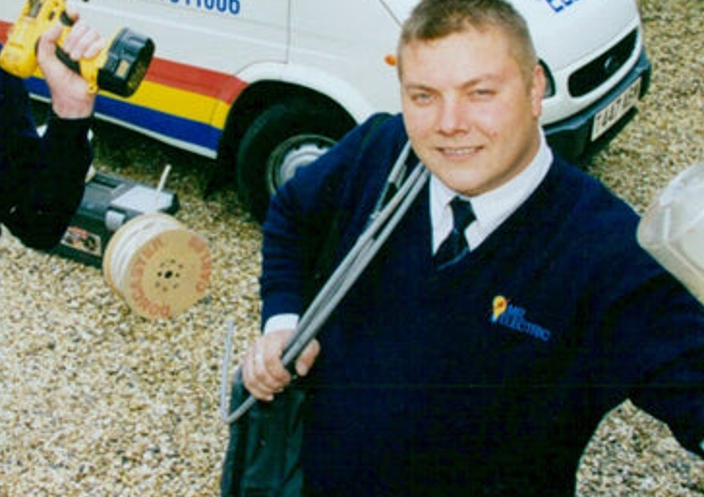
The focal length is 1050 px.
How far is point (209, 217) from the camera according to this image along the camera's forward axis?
5.41 metres

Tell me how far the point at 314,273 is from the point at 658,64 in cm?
583

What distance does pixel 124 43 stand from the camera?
2.31 meters

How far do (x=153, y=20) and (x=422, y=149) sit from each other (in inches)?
130

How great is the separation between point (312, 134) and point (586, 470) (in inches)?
74.0

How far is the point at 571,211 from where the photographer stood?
75.9 inches

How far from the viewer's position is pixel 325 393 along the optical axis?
2.14 metres

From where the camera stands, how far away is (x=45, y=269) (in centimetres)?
507

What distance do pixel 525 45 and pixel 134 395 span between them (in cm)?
271

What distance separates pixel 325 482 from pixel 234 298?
271cm

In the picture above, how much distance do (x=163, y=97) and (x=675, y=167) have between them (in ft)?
9.64

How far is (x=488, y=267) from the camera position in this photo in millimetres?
1931

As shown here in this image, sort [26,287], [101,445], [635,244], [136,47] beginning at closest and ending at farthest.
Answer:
1. [635,244]
2. [136,47]
3. [101,445]
4. [26,287]

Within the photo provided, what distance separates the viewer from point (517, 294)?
191cm

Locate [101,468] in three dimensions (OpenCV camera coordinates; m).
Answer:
(-0.91, 0.79, 3.82)

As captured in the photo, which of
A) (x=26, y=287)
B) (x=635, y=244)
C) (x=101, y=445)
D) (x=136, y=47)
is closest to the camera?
(x=635, y=244)

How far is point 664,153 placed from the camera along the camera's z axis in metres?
6.26

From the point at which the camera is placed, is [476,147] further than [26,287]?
No

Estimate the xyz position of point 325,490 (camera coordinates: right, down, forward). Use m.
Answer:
(-0.06, 0.49, 2.18)

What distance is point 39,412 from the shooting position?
410 cm

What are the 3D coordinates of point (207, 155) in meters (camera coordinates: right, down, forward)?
(-0.72, -0.46, 5.15)

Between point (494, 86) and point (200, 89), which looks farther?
point (200, 89)

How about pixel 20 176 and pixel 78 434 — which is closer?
pixel 20 176
